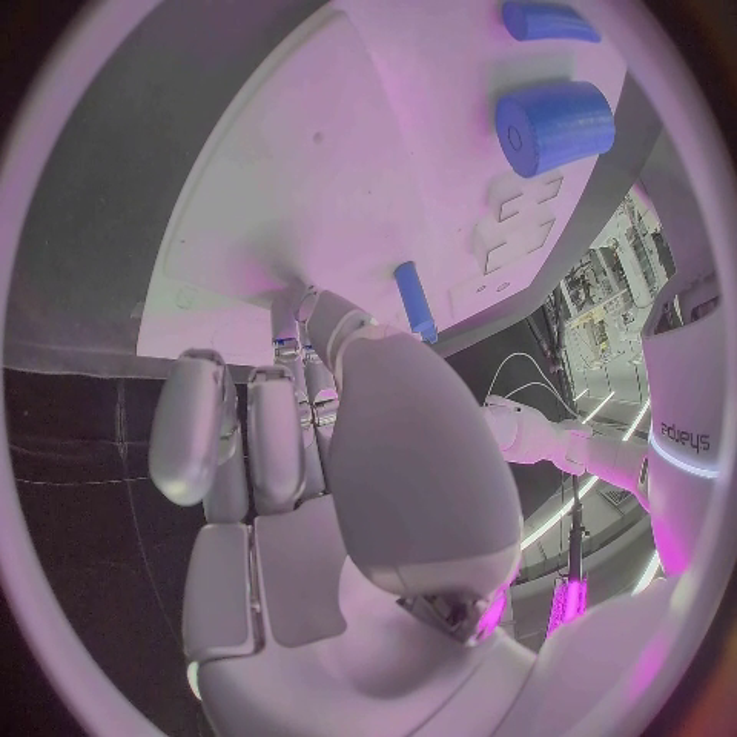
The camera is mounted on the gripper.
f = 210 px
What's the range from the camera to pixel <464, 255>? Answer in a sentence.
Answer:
Pixel <464, 255> has a depth from the camera of 16.5 centimeters.
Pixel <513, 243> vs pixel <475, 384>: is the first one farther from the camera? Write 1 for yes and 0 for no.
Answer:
0
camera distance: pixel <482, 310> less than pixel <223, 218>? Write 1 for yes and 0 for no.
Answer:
0
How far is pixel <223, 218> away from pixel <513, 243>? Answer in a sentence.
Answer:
The vector from pixel <223, 218> to pixel <513, 243> has a length of 20.0 centimeters.
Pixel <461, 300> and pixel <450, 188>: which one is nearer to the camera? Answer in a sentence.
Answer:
Comparing pixel <461, 300> with pixel <450, 188>, the nearer to the camera is pixel <450, 188>.
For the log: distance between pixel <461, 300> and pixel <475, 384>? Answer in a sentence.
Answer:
distance from pixel <461, 300> to pixel <475, 384> is roughly 55.5 centimeters
